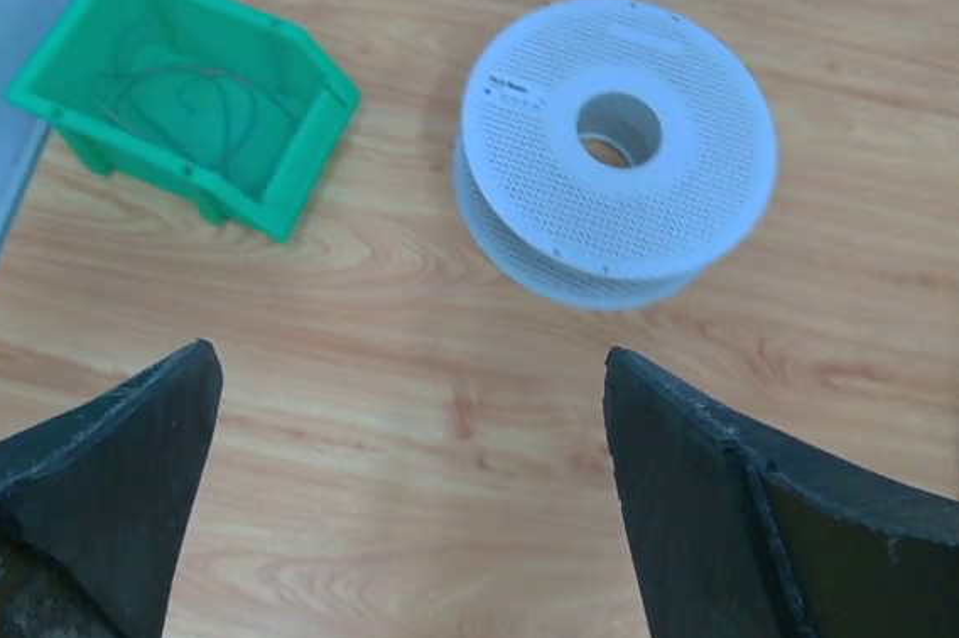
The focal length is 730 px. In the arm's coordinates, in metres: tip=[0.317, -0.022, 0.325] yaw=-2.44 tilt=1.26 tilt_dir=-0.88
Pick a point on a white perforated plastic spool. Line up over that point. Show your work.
White perforated plastic spool: pixel (603, 71)
Where the gripper would land: (392, 494)
Error right in the image: about 0.130 m
Error up in the image: about 0.256 m
Image right, in the arm's axes = (cos(yaw), sin(yaw)) = (cos(-2.44), sin(-2.44)) = (-0.764, -0.645)
Image up, in the arm's axes = (-sin(yaw), cos(yaw)) = (0.645, -0.764)
Move = error right * image right + error up * image up = 0.130 * (-0.764, -0.645) + 0.256 * (0.645, -0.764) = (0.066, -0.279) m
New position = tip + move = (0.317, -0.022) + (0.066, -0.279) = (0.383, -0.301) m
Distance to move = sqrt(0.066^2 + (-0.279)^2) = 0.287 m
Already lined up (within 0.02 m)? 0.287 >= 0.02, so no
